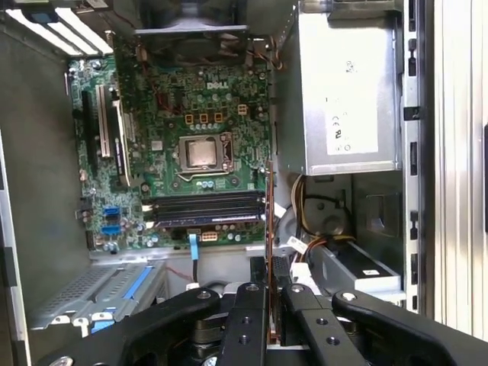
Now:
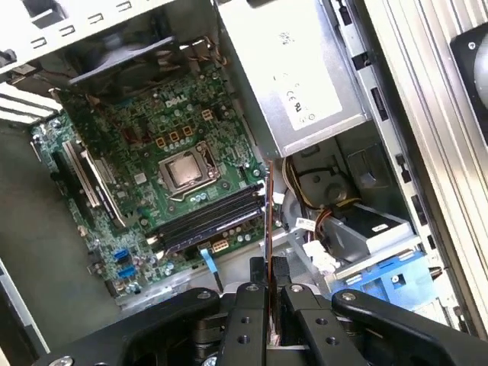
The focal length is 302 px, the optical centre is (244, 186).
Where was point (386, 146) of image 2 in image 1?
[405, 199]
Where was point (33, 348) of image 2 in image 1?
[5, 271]
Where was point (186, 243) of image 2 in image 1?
[178, 223]
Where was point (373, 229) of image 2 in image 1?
[364, 271]
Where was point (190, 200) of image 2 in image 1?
[196, 184]
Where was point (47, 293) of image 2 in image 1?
[32, 222]
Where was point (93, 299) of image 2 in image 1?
[70, 244]
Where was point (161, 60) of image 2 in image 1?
[223, 43]
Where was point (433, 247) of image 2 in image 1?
[414, 308]
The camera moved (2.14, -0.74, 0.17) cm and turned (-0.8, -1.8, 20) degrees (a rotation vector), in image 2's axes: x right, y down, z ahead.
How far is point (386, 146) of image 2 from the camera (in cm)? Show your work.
Same point in image 1: (405, 199)
Lens distortion: small
With the camera's turn undone = (405, 199) rotated by (0.8, 1.8, -20) degrees = (411, 137)
Disparity in x = 411 - 386 = 25 px
Pixels from centre = 411 - 244 = 167 px
Depth = (focal length * move right - pixels from centre * move ahead) / disparity = (302 * 2.14 - 167 * 0.17) / 25 = (646.28 - 28.39) / 25 = 617.89 / 25 = 24.7 cm
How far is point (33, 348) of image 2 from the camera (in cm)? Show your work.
Same point in image 1: (5, 271)
Lens distortion: small
With the camera's turn undone = (5, 271) rotated by (0.8, 1.8, -20) degrees = (62, 338)
Disparity in x = 62 - 33 = 29 px
Pixels from centre = 62 - 244 = -182 px
Depth = (focal length * move right - pixels from centre * move ahead) / disparity = (302 * 2.14 - (-182) * 0.17) / 29 = (646.28 - (-30.94)) / 29 = 677.22 / 29 = 23.4 cm
